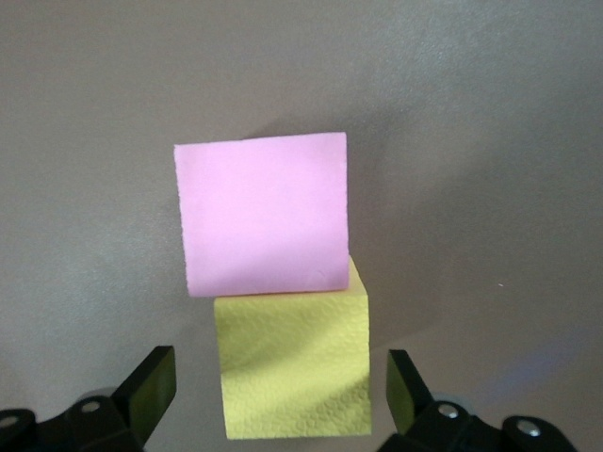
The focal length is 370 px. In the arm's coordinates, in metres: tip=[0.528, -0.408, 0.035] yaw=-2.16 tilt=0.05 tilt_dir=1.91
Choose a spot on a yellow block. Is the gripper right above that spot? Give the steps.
Yellow block: pixel (294, 362)
Where the gripper would land: (281, 368)
Offset right in the image ≈ 0.008 m
Offset up in the image ≈ 0.014 m
Image right, in the arm's axes = (cos(yaw), sin(yaw)) = (cos(-2.16), sin(-2.16)) = (-0.556, -0.831)
Image up, in the arm's axes = (-sin(yaw), cos(yaw)) = (0.831, -0.556)
Move = offset right × image right + offset up × image up = 0.008 × (-0.556, -0.831) + 0.014 × (0.831, -0.556) = (0.007, -0.014) m
Target = tip + move = (0.528, -0.408) + (0.007, -0.014) = (0.535, -0.422) m
Distance to move = √(0.007² + (-0.014)²) = 0.016 m
Lined up (within 0.02 m)? 0.016 < 0.02, so yes
